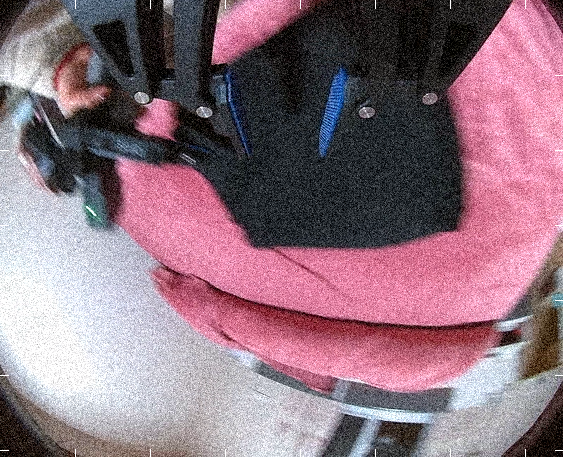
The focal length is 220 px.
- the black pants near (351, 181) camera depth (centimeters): 25.5
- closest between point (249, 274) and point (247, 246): point (247, 246)
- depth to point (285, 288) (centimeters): 64.2
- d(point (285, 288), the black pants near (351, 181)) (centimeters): 48.2
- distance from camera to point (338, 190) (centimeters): 27.2
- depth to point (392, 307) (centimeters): 50.2
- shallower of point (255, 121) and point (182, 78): point (182, 78)
